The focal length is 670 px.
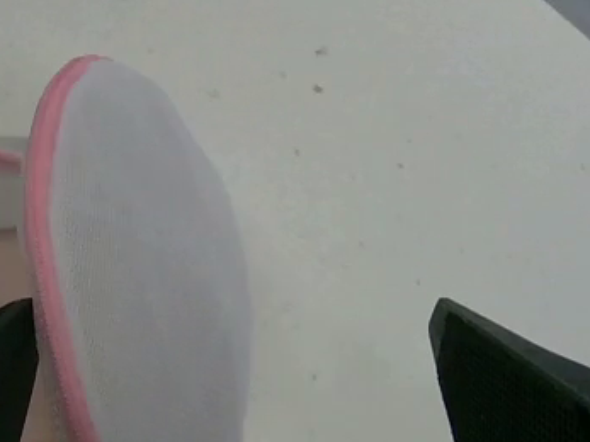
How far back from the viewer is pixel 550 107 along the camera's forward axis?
0.51 metres

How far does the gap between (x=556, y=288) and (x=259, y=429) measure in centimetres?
23.5

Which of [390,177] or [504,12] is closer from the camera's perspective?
[390,177]

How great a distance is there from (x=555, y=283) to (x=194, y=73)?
274mm

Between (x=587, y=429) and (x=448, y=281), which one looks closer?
(x=587, y=429)

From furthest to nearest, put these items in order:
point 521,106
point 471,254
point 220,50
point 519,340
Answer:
point 521,106
point 471,254
point 220,50
point 519,340

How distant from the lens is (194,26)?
0.39 metres

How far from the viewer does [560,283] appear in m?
0.46

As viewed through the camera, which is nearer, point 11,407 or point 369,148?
point 11,407

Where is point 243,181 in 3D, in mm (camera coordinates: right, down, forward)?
(-29, -22, 372)

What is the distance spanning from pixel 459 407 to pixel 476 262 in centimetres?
31.2

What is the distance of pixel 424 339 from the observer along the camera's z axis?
1.310ft

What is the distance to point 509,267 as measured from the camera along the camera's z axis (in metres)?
0.45

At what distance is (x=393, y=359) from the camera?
386 mm

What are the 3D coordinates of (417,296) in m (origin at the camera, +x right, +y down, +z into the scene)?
(0.072, 0.045, 0.405)

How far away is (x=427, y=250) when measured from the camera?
0.42 m

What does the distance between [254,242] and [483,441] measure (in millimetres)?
251

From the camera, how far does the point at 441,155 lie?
445mm

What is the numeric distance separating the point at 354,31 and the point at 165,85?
0.465 ft

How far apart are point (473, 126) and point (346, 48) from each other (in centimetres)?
10.5

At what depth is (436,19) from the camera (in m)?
0.48

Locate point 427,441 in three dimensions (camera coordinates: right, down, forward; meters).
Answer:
(0.074, 0.123, 0.381)

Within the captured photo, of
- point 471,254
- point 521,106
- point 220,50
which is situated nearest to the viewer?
point 220,50
